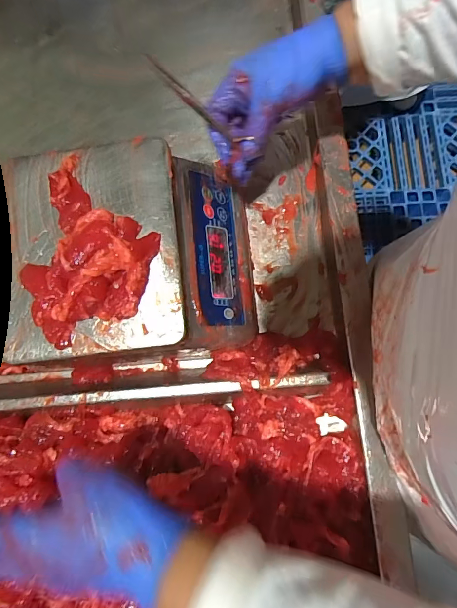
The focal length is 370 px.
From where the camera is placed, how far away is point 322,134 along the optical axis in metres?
0.484

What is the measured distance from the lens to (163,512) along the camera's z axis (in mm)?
252

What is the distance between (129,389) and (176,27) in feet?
1.779

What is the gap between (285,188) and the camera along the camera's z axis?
0.513 m

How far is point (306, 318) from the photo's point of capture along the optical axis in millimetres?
477

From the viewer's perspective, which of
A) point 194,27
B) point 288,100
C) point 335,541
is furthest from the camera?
point 194,27

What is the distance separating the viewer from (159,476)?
40.8 centimetres

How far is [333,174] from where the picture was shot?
18.38 inches

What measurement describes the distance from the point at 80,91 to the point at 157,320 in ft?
1.431

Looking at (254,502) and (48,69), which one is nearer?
(254,502)

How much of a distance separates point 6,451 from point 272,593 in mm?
320

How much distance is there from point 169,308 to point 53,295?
0.109 m

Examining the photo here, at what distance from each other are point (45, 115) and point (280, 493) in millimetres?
633

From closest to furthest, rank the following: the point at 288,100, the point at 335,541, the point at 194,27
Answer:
the point at 288,100, the point at 335,541, the point at 194,27

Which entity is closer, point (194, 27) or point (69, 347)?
point (69, 347)

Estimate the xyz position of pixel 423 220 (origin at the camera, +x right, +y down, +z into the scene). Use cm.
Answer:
(59.4, -25.4, 112.5)

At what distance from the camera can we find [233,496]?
396 mm

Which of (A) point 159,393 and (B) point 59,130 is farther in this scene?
(B) point 59,130

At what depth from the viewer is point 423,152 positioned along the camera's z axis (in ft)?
3.926

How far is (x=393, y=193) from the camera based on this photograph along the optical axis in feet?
3.763

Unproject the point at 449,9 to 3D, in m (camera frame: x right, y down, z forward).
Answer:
(0.177, -0.237, 0.296)

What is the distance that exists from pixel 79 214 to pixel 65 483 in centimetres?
25.3

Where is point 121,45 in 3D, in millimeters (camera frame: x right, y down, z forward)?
(-164, -398, 568)
